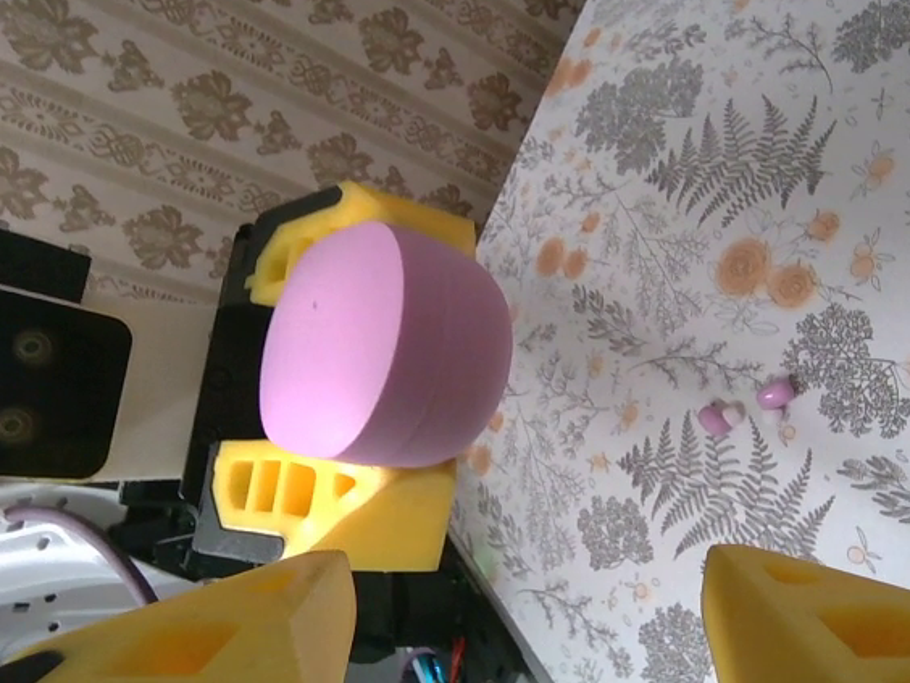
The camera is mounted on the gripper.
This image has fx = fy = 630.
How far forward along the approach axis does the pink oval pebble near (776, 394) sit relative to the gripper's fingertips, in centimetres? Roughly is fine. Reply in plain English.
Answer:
The pink oval pebble near (776, 394): 24cm.
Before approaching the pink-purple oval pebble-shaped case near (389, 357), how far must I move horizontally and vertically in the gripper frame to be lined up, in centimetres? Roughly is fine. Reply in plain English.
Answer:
You'd move 2cm left and 3cm up.
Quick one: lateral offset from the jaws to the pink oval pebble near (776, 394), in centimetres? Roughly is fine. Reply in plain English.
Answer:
My estimate is 15cm right.
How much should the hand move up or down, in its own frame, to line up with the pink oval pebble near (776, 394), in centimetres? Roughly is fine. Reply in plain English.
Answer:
You'd move 11cm down.
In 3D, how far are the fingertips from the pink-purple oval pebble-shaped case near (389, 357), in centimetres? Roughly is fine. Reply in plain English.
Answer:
It measures 4cm.
